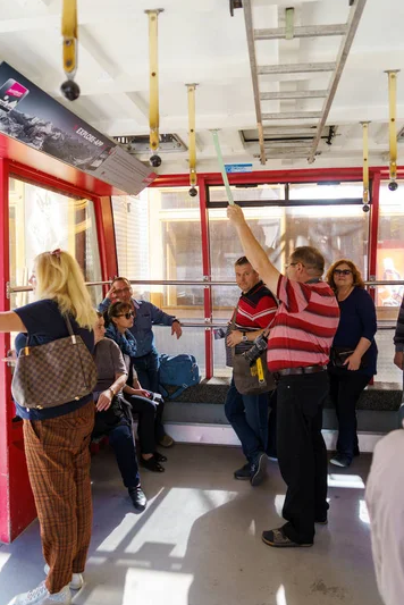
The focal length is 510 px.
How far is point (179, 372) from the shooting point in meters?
4.97

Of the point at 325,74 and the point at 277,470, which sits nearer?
the point at 325,74

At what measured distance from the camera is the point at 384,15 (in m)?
2.31

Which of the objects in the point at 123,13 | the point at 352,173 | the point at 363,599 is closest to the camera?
the point at 123,13

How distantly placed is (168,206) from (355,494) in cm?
330

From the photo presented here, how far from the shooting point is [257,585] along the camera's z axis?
2.77m

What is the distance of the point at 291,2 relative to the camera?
2.06m

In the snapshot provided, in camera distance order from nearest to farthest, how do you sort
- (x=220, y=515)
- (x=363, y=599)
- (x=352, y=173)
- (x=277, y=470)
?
(x=363, y=599) < (x=220, y=515) < (x=277, y=470) < (x=352, y=173)

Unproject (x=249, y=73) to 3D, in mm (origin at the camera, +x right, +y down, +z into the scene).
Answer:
(256, -1244, 2796)

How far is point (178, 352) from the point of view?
5568mm

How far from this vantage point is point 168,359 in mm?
5069

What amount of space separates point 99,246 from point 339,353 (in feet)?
8.50

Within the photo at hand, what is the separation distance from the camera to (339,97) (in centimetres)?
340

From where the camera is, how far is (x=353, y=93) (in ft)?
10.9

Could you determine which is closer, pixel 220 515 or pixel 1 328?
pixel 1 328

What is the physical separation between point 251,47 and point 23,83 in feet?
3.72

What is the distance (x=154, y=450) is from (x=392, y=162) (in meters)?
2.98

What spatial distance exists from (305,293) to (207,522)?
174cm

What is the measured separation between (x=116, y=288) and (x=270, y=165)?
1.95m

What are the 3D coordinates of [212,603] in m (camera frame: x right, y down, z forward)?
(0.06, 1.53, 2.62)

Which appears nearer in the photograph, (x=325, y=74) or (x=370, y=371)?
(x=325, y=74)

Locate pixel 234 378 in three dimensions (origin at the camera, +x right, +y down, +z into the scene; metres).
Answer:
(0.25, 0.58, 3.92)

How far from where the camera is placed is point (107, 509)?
12.1ft
